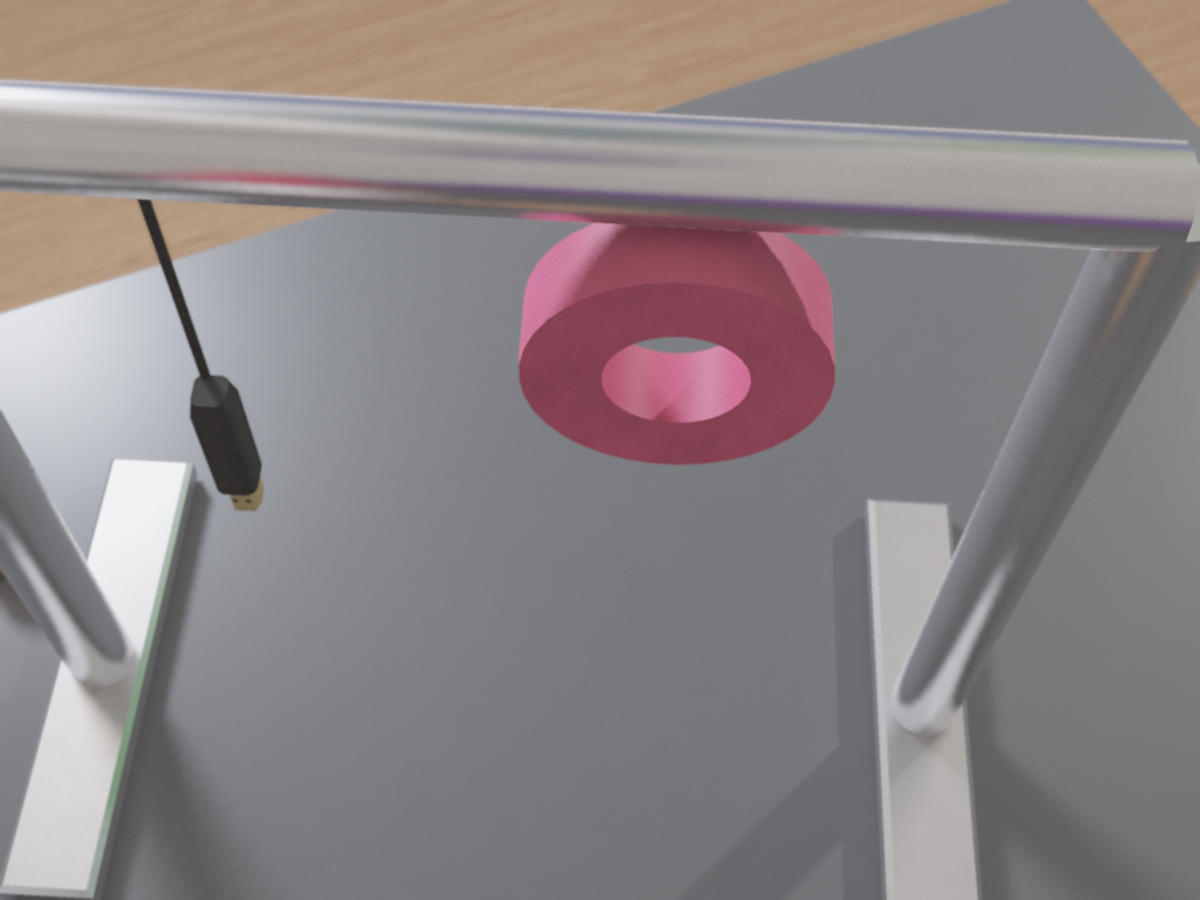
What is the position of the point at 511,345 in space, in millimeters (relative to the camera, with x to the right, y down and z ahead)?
(-35, -41, 603)

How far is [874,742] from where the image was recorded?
20.37 inches

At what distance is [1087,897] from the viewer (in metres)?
0.490

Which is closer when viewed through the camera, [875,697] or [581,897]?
[581,897]

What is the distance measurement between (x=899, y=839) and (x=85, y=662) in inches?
10.55

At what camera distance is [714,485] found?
0.571 m

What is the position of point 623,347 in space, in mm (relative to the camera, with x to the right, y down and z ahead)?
(5, -21, 318)

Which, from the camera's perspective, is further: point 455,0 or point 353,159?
point 455,0

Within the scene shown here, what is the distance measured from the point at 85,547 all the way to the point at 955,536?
31.7cm

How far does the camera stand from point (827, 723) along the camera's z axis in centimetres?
52.1

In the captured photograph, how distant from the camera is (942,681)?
0.471 m

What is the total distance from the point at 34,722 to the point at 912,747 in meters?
0.295

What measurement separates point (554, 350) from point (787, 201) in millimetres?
60

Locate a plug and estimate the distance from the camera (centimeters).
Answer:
(227, 441), 37.4 centimeters

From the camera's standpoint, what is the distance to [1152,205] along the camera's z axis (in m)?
0.289

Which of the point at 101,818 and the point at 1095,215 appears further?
the point at 101,818

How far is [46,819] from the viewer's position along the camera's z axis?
1.594ft

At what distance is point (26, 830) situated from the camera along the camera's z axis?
19.04 inches
